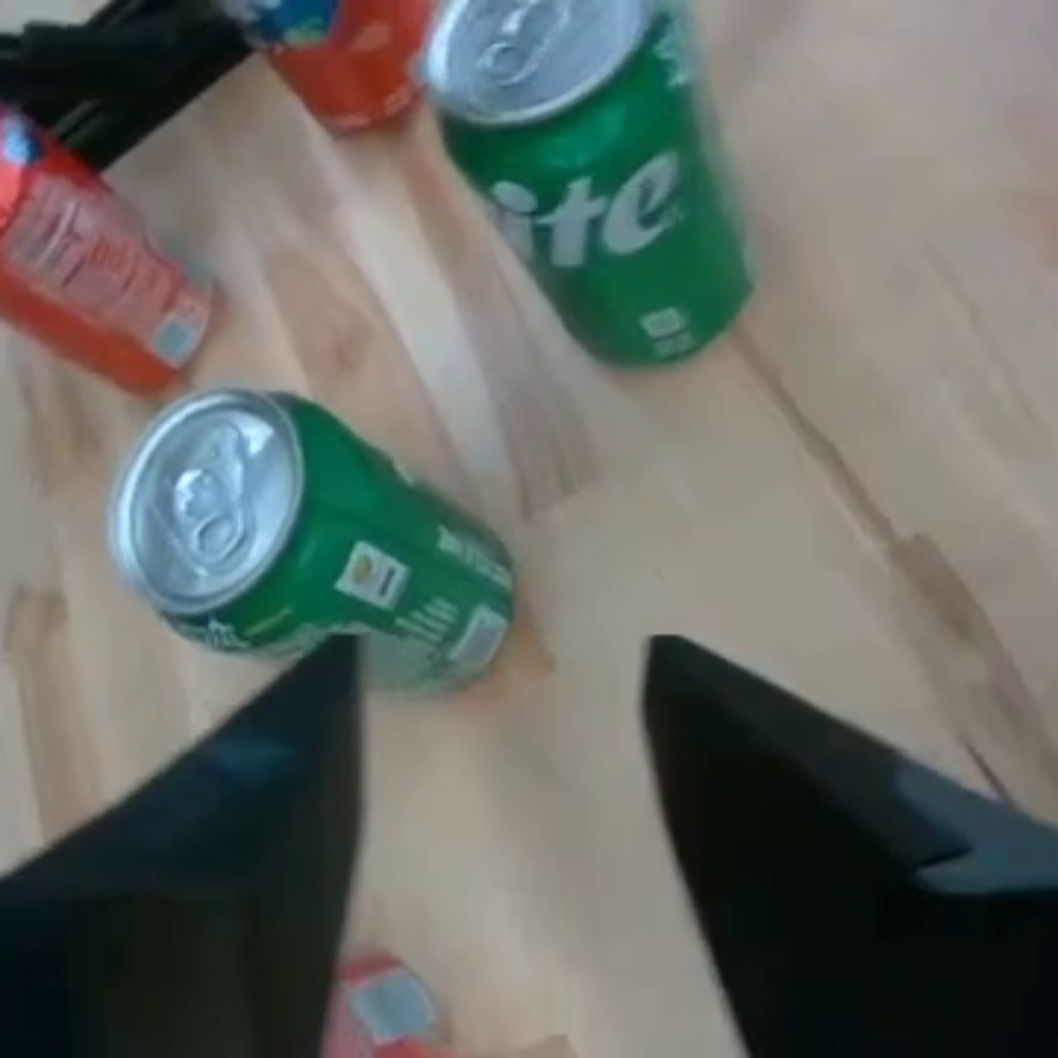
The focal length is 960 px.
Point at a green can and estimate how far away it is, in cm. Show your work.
Pixel: (289, 545)
Edge pixels: (248, 653), (381, 452)
Span in the image = sqrt((381 - 248)**2 + (653 - 452)**2) = 241 px
Real span ~ 5.7 cm
Distance from the camera = focal length * real span / span in the image = 960 * 5.7 / 241 = 22.7 cm
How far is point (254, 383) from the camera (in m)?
0.386
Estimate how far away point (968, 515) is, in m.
0.260
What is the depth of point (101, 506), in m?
0.403
